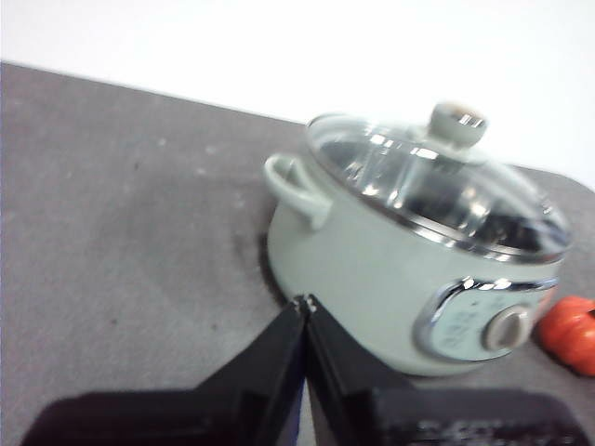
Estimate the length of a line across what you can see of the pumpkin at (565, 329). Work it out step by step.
Real size ≈ 6.8 cm
Endpoints: (565, 297), (565, 364)
Apparent size = 364 − 297 = 67 px
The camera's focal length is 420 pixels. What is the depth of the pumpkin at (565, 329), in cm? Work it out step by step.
Depth = focal length × real size / apparent size = 420 × 6.8 / 67 = 42.6 cm
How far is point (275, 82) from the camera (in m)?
0.797
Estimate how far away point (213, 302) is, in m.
0.358
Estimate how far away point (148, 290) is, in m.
0.348
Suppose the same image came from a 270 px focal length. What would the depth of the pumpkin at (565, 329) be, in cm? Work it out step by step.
Depth = focal length × real size / apparent size = 270 × 6.8 / 67 = 27.4 cm
